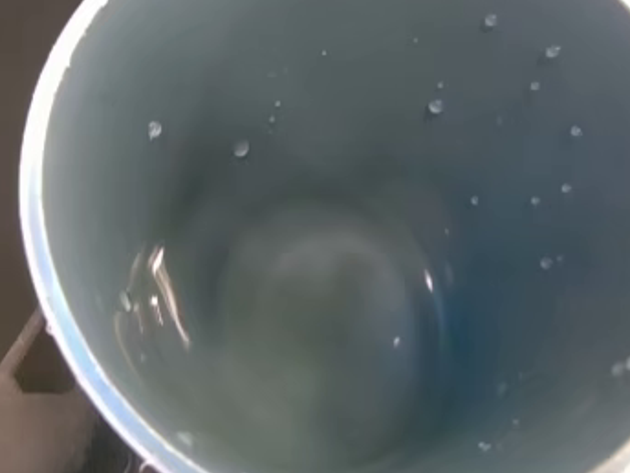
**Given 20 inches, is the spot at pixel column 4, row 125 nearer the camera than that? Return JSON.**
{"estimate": true}

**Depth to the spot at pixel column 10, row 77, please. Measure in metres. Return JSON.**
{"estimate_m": 0.326}

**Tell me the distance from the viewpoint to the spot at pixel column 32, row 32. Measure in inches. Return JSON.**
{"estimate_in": 13.6}

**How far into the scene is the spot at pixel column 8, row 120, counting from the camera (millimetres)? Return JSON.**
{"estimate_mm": 319}

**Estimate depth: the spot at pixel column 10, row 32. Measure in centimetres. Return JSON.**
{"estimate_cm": 33.4}

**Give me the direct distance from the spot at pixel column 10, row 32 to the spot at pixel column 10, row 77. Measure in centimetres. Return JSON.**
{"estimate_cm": 3.0}

